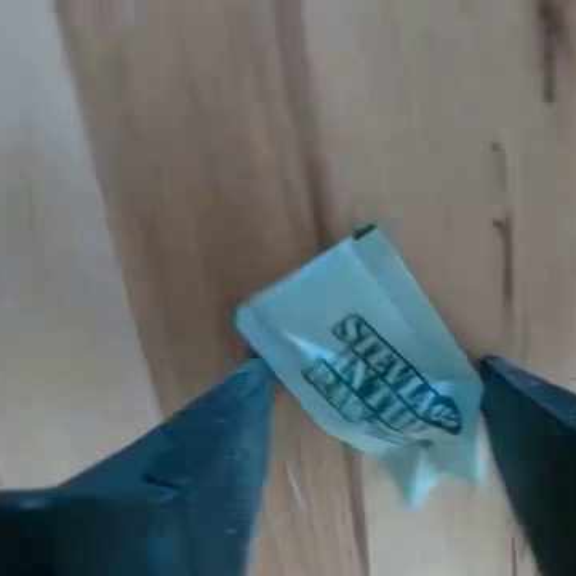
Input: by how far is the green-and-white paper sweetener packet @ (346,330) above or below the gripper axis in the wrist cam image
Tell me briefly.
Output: Roughly 1.6 cm up.
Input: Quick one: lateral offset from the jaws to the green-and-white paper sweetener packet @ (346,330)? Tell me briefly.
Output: 0.8 cm left, roughly.
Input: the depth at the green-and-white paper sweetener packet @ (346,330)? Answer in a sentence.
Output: The camera is 9.3 cm from the green-and-white paper sweetener packet @ (346,330).
